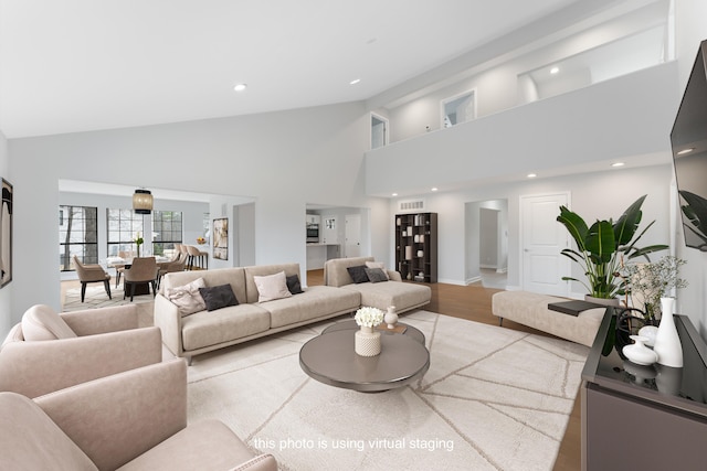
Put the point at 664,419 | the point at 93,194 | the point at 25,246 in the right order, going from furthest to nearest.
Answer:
the point at 93,194
the point at 25,246
the point at 664,419

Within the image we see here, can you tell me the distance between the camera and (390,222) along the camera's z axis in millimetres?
8898

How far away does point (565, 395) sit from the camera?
2.40 meters

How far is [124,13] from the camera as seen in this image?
5.99 ft

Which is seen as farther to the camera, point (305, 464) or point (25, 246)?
point (25, 246)

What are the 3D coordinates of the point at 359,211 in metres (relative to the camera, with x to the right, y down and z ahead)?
(0.20, -0.81, 9.95)

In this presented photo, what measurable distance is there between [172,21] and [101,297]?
21.0 ft

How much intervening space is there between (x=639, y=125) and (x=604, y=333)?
160 inches

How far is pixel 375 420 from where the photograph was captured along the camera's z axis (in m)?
2.08

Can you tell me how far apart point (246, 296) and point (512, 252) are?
5557 millimetres

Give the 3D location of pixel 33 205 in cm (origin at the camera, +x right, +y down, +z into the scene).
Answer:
(-399, -37, 375)

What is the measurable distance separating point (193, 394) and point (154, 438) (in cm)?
125

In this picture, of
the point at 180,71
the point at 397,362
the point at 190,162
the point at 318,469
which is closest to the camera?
the point at 318,469

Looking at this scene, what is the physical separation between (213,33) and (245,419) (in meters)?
2.97

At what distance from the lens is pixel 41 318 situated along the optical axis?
186cm

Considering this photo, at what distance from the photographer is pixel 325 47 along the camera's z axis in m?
3.53

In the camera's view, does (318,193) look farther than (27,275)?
Yes

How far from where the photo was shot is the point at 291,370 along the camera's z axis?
2.83 m

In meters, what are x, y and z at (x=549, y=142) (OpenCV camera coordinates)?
(3.32, -1.57, 5.09)

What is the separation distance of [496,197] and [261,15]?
5.99m

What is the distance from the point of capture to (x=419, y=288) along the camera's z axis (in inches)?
188

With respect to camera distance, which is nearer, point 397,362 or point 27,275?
point 397,362

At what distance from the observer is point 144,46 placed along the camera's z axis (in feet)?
7.37
